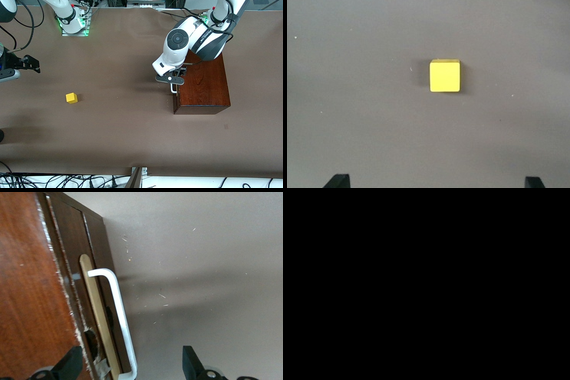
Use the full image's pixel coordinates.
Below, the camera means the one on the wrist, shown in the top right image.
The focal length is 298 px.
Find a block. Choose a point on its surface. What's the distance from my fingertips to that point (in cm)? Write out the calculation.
Where the fingertips would meet: at (440, 184), depth ≈ 16.4 cm
Block: at (444, 76), depth ≈ 49.6 cm
Ahead = object depth − fingertip depth = 49.6 − 16.4 = 33.2 cm
Right of the fingertips ≈ -1.5 cm
Down from the fingertips ≈ -6.0 cm
Straight-line distance = √(ahead² + right² + down²) = √(33.2² + (-1.5)² + (-6.0)²) = 33.8 cm
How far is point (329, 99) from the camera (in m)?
0.560
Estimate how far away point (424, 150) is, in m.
0.573
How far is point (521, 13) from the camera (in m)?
0.522
